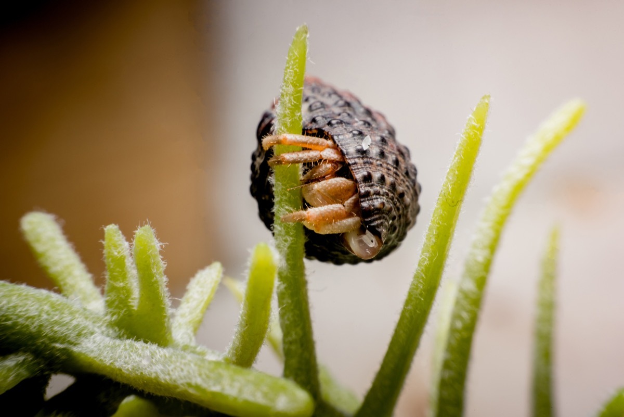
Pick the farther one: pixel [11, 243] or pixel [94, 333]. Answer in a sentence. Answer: Checking pixel [11, 243] against pixel [94, 333], the farther from the camera turns out to be pixel [11, 243].
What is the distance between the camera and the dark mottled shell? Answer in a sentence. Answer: The distance between the camera and the dark mottled shell comes out to 1.9 inches.
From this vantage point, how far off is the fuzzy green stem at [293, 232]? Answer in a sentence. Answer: Looking through the camera, the fuzzy green stem at [293, 232] is about 1.6 inches away.
